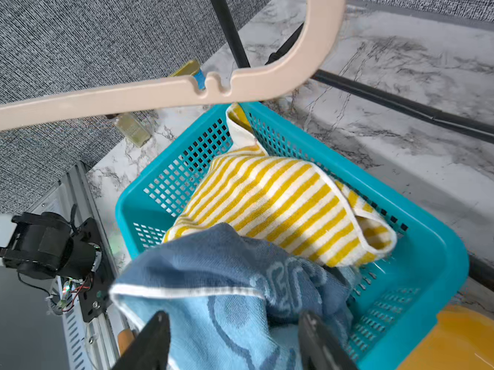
Compute the distance along the gripper's forward axis from the finger tips to the blue towel @ x=226, y=274.
Answer:
9.7 cm
Estimate how far the blue towel @ x=226, y=274 sits to the left or right of the gripper tips.
Answer:
0.8 cm to the left
